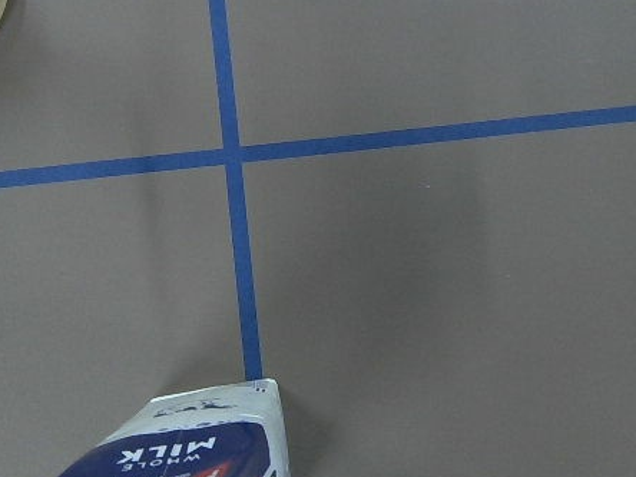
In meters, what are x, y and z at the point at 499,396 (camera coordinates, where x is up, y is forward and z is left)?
(-0.094, 0.400, -0.108)

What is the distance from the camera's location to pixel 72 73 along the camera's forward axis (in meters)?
0.404

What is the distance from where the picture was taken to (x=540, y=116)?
1.344ft

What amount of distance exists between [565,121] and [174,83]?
0.243 meters

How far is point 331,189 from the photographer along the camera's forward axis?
1.326ft

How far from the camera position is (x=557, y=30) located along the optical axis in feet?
1.354

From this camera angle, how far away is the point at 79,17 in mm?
406

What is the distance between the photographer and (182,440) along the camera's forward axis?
0.894 ft

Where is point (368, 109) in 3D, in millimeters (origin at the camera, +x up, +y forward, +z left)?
(80, 407, -31)

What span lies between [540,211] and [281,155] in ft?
0.535

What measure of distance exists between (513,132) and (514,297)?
102 millimetres

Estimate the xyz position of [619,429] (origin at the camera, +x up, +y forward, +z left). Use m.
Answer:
(-0.114, 0.401, -0.181)

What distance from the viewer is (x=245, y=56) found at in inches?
16.02

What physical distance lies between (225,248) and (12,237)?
125 mm

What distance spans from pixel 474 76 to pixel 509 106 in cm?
2.9

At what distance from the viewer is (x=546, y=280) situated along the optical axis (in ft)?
1.327

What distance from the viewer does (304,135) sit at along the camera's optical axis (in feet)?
1.330

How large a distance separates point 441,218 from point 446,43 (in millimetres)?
110
